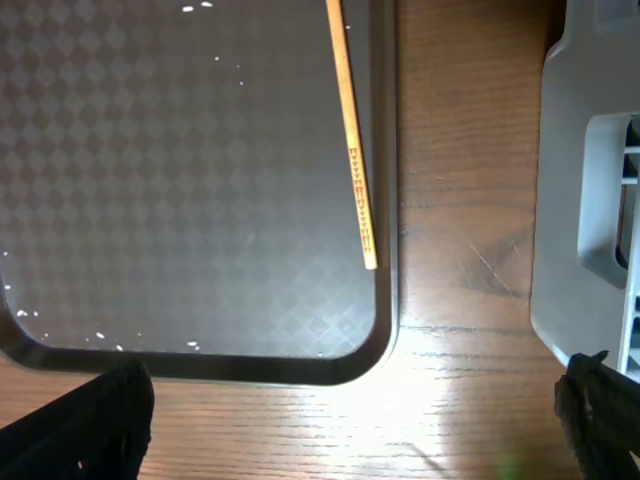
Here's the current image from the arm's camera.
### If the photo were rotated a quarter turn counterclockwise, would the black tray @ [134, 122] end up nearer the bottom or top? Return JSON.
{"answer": "bottom"}

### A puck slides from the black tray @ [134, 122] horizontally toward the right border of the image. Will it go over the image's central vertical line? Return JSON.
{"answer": "yes"}

